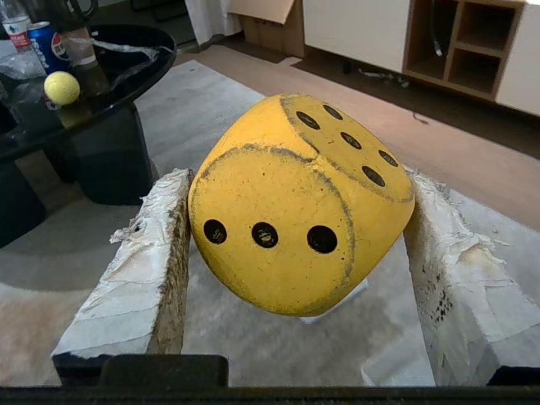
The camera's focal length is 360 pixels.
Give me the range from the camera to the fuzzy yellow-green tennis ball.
About 71.6 cm.

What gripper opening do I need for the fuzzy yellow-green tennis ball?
About 6.7 cm.

